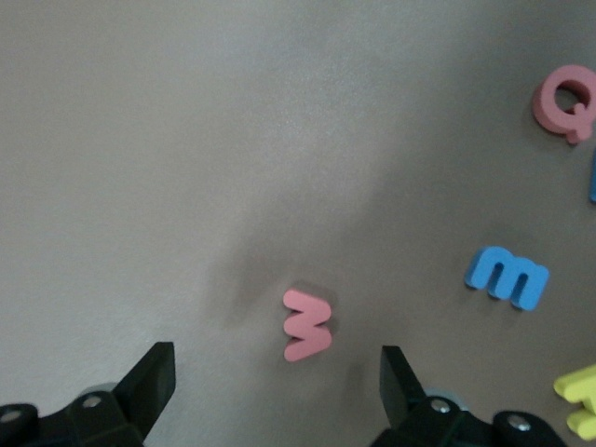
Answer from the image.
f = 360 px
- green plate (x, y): not in the image
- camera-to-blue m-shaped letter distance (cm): 18.3
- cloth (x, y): not in this picture
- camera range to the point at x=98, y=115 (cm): 18.9
